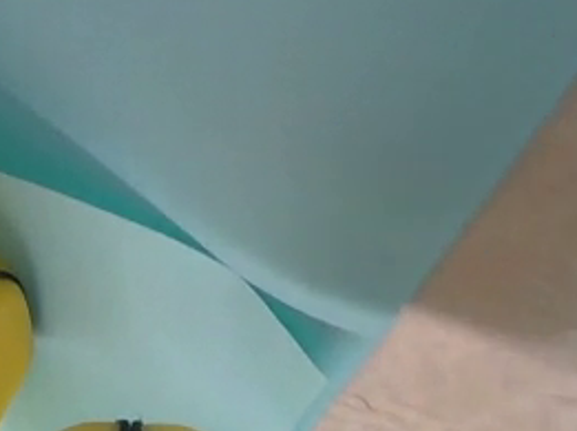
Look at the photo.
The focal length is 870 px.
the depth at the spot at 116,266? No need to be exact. Approximately 12 centimeters
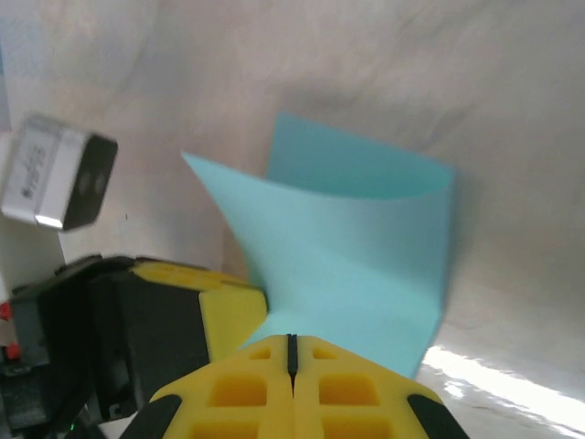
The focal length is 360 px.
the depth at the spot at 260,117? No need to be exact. Approximately 17 centimeters
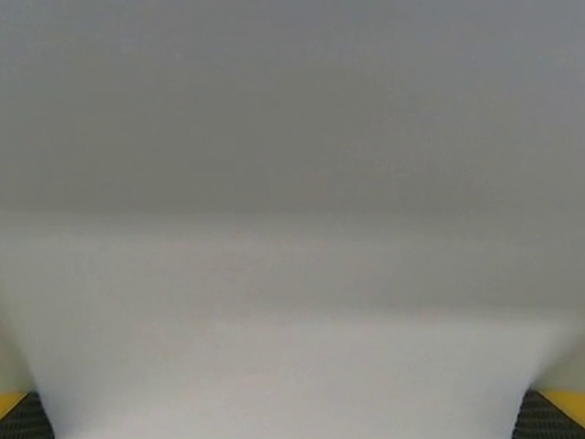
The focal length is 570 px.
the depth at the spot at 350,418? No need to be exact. Approximately 8 centimeters
